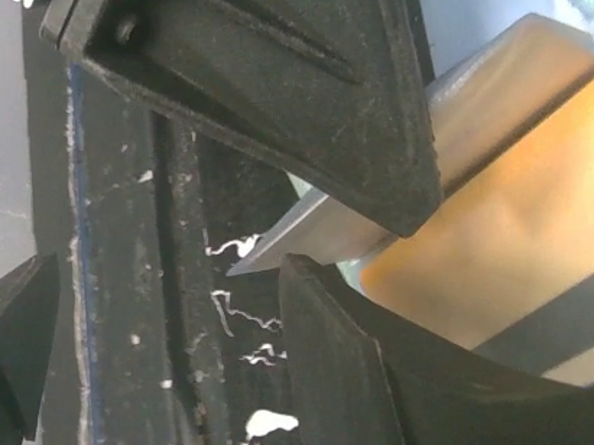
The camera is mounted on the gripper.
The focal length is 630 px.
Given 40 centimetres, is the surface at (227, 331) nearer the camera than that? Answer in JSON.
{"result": true}

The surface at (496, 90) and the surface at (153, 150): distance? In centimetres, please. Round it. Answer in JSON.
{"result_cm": 18}

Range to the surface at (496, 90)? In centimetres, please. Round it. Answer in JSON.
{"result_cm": 15}

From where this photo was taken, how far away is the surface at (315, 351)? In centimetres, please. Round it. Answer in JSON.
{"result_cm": 11}

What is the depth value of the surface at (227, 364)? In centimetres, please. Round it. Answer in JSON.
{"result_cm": 25}

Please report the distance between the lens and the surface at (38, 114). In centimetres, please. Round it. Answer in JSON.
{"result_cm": 37}

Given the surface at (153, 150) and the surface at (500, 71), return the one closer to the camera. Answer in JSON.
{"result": "surface at (500, 71)"}

